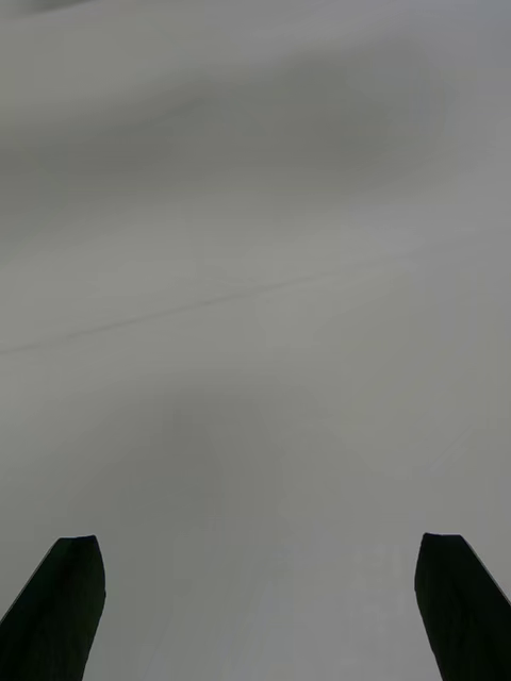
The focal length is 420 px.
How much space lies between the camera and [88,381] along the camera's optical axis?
1.095 ft

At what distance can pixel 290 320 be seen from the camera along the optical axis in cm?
33.7

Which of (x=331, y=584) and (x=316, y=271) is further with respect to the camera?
(x=316, y=271)

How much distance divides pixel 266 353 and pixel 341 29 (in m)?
0.386

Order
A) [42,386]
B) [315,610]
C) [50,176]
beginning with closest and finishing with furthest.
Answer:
1. [315,610]
2. [42,386]
3. [50,176]

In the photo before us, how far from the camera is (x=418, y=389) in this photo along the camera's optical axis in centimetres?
30.8

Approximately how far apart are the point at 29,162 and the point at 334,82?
325 mm

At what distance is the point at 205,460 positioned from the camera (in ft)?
0.998

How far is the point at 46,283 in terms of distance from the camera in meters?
0.371

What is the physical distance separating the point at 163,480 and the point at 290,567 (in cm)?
10.5

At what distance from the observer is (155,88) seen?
44.8 centimetres

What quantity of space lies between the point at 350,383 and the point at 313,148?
0.233 metres

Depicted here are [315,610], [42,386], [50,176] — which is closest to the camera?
[315,610]

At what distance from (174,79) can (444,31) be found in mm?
293

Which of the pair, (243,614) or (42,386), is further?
(42,386)

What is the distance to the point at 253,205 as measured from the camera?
0.380 m

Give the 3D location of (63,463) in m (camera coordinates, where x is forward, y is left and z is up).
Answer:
(0.312, 0.140, -0.091)

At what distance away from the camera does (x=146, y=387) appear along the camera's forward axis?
1.074 ft

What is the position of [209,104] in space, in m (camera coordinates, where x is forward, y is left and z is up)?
(0.432, 0.042, 0.247)

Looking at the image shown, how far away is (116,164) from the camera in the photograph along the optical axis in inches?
16.27

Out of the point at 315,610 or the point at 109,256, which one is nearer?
the point at 315,610

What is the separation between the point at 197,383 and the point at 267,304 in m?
0.086

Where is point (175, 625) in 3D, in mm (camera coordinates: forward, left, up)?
(269, 49, -184)
